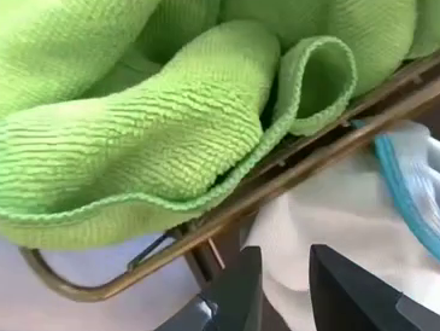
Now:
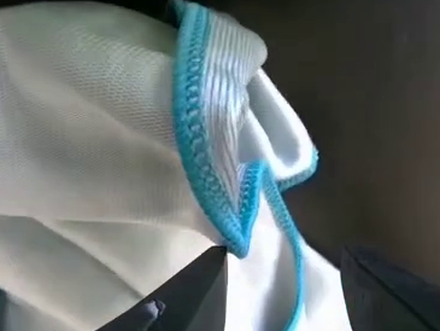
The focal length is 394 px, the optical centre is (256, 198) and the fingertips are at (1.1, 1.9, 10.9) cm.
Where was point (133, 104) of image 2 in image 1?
[367, 205]
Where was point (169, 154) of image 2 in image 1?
[393, 226]
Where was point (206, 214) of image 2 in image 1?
[433, 254]
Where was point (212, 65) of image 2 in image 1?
[406, 169]
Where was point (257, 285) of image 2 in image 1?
out of view
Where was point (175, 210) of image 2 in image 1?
[405, 259]
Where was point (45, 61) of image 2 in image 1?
[313, 201]
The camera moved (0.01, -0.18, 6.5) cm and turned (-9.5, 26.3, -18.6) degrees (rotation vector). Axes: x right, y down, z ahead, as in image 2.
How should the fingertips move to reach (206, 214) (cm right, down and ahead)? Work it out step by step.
Same point in image 1: (433, 254)
Lens distortion: small, but there's too little parallax to triangulate reliably
Depth by eye ≈ 10.6 cm
Right of the camera = (x − centre x) × depth ÷ focal length = (206 − 256) × 10.6 ÷ 394 = -1.3 cm
Down from the camera = (y − centre y) × depth ÷ focal length = (214 − 198) × 10.6 ÷ 394 = 0.4 cm
Offset = (right, down, depth) − fingertips = (-1.3, 0.4, 10.6) − (1.1, 1.9, 10.9) = (-2.4, -1.5, -0.3) cm
Between the fingers? maybe
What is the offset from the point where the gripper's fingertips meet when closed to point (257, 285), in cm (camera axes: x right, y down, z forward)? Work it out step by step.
Same point in image 1: out of view, so can't triangulate
Depth by eye ≈ 15.8 cm
Right of the camera = (x − centre x) × depth ÷ focal length = (257 − 256) × 15.8 ÷ 394 = 0.0 cm
Down from the camera = (y − centre y) × depth ÷ focal length = (285 − 198) × 15.8 ÷ 394 = 3.5 cm
Offset = (right, down, depth) − fingertips = (0.0, 3.5, 15.8) − (1.1, 1.9, 10.9) = (-1.1, 1.6, 4.9) cm
Between the fingers? no
